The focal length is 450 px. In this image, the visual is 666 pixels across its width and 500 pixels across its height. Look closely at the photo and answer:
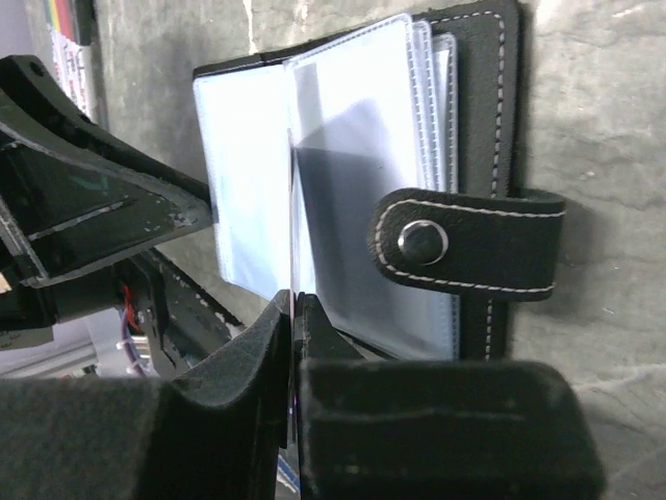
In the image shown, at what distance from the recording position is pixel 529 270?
0.319 ft

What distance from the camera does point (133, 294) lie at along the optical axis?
37.9cm

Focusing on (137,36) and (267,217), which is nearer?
(267,217)

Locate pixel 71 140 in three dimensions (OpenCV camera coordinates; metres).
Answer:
(-0.128, -0.054, 0.214)

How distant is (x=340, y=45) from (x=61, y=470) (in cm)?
13.5

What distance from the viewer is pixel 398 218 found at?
0.10m

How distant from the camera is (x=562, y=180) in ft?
0.33

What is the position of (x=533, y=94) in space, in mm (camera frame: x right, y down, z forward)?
(45, -35, 102)

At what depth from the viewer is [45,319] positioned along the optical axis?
34.7 centimetres

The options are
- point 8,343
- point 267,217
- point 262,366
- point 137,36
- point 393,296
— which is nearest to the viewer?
point 262,366

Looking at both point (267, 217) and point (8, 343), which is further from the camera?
point (8, 343)

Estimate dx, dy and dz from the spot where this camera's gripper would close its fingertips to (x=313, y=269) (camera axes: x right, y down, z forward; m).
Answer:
(0.004, -0.011, 0.021)

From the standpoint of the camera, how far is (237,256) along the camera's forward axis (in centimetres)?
21.0

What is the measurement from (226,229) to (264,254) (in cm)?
3.0

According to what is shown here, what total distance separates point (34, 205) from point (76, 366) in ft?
1.98

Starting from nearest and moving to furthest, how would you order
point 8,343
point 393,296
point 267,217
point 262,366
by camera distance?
1. point 262,366
2. point 393,296
3. point 267,217
4. point 8,343

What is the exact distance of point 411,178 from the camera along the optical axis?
0.408 ft

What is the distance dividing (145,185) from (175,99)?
0.233ft

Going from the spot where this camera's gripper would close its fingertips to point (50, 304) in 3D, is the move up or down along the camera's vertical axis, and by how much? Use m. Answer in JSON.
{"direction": "down", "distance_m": 0.026}

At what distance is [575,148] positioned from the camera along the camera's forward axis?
98mm

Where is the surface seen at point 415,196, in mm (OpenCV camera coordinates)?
(18, -12, 101)

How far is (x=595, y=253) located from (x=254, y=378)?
0.254ft

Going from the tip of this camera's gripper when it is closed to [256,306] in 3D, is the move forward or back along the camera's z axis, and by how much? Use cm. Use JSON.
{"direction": "forward", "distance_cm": 8.4}

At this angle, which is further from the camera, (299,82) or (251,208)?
(251,208)

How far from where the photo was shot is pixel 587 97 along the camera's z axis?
0.09 metres

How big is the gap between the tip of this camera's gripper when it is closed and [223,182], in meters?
0.08

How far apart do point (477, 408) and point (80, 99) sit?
0.41 meters
